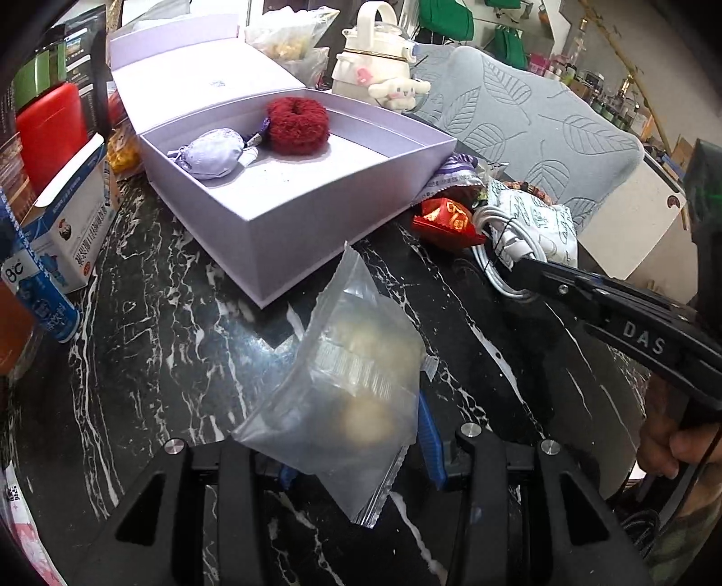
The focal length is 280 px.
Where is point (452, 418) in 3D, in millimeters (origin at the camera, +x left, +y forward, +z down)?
(-32, 85, 39)

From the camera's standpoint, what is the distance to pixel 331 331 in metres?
0.087

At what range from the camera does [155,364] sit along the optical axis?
0.378 ft

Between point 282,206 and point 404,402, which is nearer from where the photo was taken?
point 404,402

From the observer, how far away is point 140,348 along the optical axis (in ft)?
0.387

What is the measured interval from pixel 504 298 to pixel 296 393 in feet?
0.551

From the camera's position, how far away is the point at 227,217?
0.367 ft

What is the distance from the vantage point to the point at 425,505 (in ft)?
0.324

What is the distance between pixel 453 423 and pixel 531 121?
0.545 metres

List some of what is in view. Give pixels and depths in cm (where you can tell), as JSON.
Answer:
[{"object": "lavender box", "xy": [307, 216], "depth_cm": 13.0}, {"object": "lavender drawstring pouch", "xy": [211, 153], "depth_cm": 18.7}, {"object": "black marble table", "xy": [158, 338], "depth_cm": 12.4}, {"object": "red fluffy scrunchie", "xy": [297, 121], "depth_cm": 21.8}, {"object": "clear zip bag", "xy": [347, 383]}, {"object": "cable", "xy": [510, 252]}]

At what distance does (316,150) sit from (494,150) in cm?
36.1

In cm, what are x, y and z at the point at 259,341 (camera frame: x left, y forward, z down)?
(5.1, 13.5, 1.9)

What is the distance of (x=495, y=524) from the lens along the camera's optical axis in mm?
41

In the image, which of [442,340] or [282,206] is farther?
[442,340]

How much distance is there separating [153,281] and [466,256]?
0.225 meters

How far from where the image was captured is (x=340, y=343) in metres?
0.086

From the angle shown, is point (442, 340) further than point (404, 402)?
Yes

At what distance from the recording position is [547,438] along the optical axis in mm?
123
